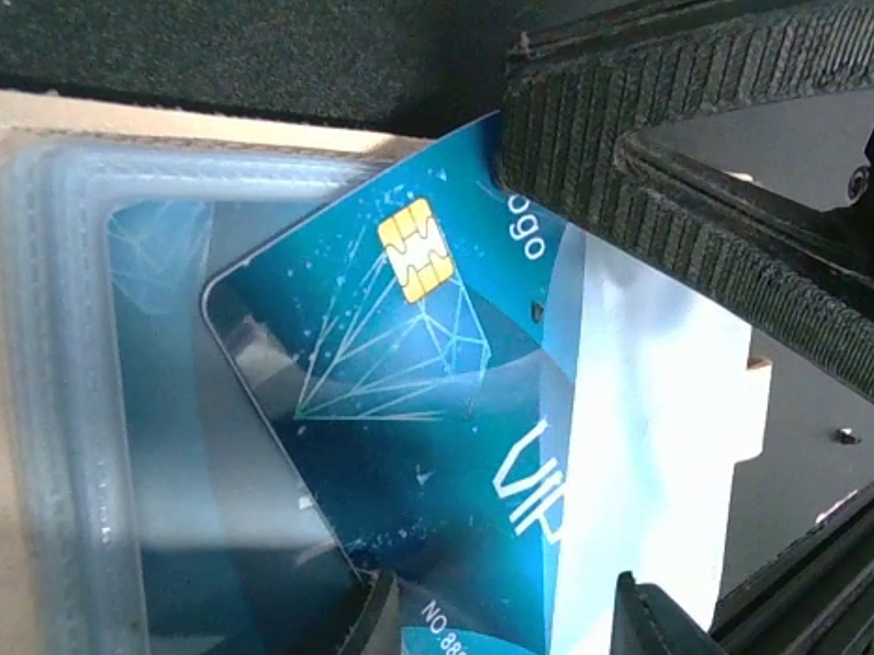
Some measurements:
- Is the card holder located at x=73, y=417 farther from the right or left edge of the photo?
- Right
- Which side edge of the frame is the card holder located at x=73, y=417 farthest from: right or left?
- Right
